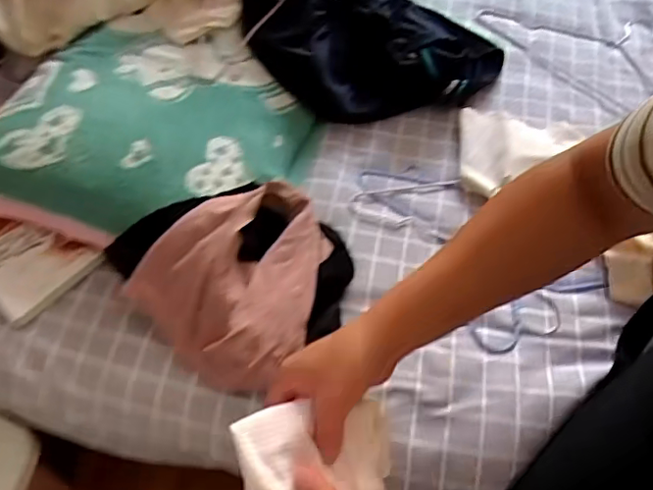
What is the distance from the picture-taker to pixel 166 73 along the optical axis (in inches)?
30.10

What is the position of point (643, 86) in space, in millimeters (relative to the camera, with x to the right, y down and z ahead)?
(495, -247, 897)

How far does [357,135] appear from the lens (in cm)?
82.6

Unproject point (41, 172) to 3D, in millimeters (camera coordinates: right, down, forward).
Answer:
(-339, -86, 657)

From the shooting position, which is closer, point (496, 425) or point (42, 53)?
point (496, 425)

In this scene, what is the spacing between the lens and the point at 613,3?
98.7cm

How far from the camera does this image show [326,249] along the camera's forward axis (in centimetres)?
69.4

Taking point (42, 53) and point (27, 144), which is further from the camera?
point (42, 53)

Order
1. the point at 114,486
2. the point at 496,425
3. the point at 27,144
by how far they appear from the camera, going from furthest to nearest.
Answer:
the point at 114,486
the point at 27,144
the point at 496,425

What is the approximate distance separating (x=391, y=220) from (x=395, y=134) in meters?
0.152

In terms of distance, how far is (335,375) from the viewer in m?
0.463

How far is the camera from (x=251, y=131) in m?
0.758

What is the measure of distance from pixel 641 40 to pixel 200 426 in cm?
92.1

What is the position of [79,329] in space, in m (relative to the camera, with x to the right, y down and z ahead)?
(-0.290, 0.099, 0.659)

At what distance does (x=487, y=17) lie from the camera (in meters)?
0.968

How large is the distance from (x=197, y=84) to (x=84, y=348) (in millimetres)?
366

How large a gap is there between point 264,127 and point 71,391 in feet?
1.344

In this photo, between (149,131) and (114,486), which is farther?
(114,486)

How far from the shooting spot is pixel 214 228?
642 millimetres

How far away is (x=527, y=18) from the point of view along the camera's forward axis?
0.967 m

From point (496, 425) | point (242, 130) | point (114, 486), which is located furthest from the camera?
point (114, 486)

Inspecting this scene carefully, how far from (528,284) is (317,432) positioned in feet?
0.693

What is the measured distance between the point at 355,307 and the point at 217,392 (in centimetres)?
18.7
